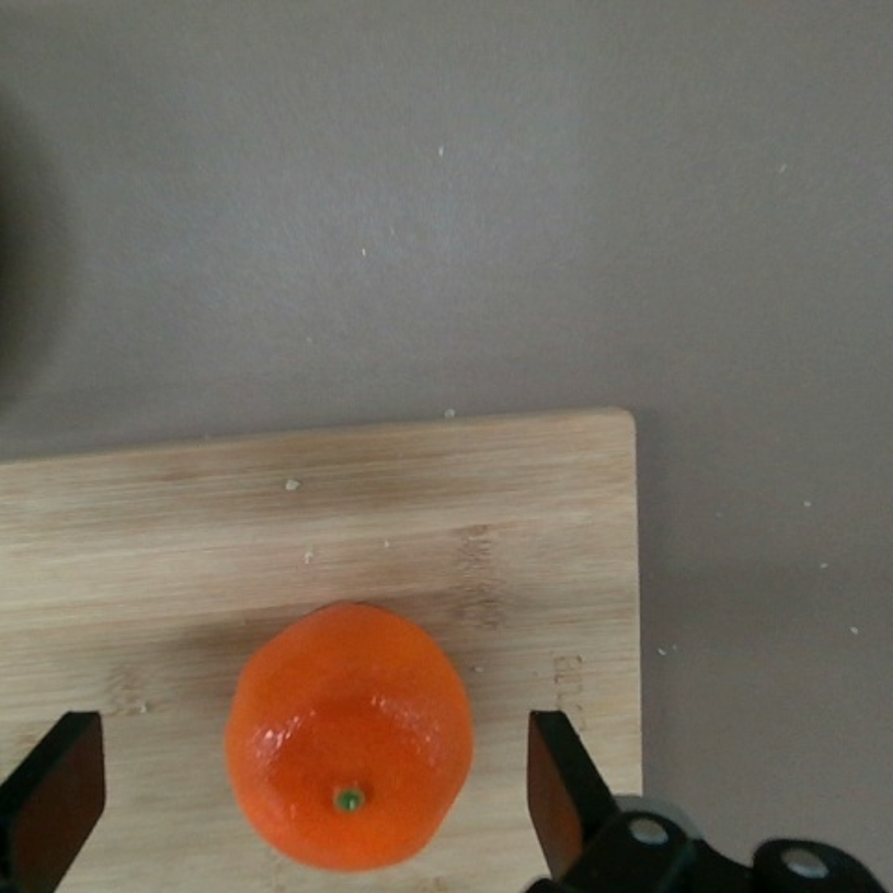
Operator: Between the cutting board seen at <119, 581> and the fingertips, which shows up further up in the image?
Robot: the cutting board seen at <119, 581>
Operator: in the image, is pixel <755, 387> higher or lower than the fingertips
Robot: higher
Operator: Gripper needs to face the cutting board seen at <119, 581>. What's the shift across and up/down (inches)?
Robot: 2.8 left; 0.5 up
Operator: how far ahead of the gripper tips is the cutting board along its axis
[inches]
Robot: 3.0
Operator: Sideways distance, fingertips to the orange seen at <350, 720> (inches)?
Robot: 0.3 right
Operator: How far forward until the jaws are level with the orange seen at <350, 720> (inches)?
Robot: 1.1
